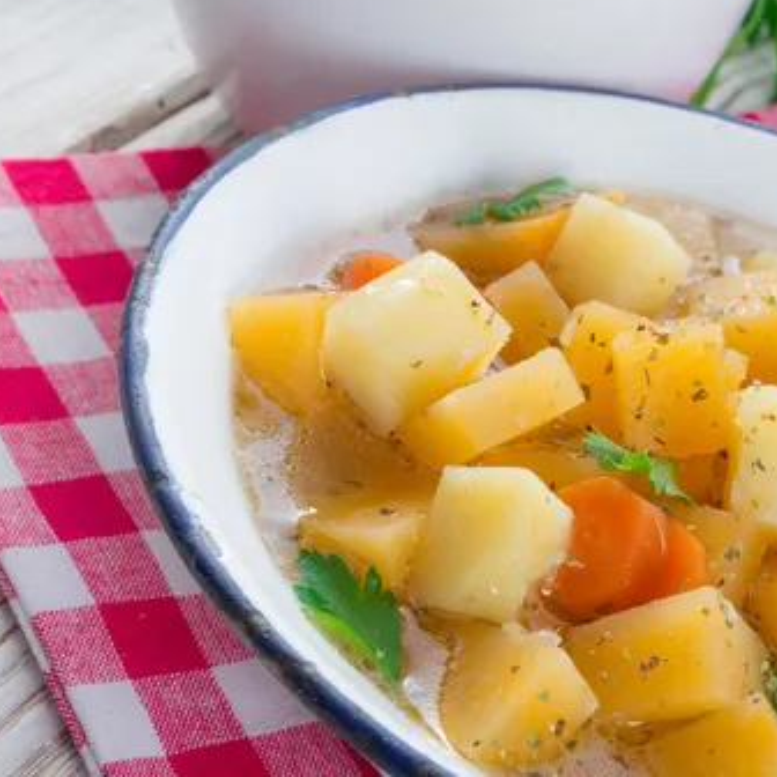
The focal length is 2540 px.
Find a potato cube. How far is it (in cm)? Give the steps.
Position in the image: (669, 657)
Endpoints: (576, 664), (764, 650)
Span in the image = sqrt((764 - 576)**2 + (664 - 650)**2) = 189 px
Actual span ~ 2.4 cm
Distance from the camera = focal length * actual span / span in the image = 2540 * 2.4 / 189 = 32.3 cm
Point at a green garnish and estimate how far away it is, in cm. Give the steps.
Position in the image: (352, 609)
Endpoints: (301, 551), (401, 678)
Span in the image = sqrt((401 - 301)**2 + (678 - 551)**2) = 162 px
Actual span ~ 2.1 cm
Distance from the camera = focal length * actual span / span in the image = 2540 * 2.1 / 162 = 32.9 cm
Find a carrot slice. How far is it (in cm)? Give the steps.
Position in the image: (607, 551)
Endpoints: (590, 618), (623, 486)
Span in the image = sqrt((623 - 590)**2 + (618 - 486)**2) = 136 px
Actual span ~ 1.8 cm
Distance from the camera = focal length * actual span / span in the image = 2540 * 1.8 / 136 = 33.6 cm
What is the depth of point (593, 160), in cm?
43.3
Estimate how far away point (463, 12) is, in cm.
41.1
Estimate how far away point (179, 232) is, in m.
0.360
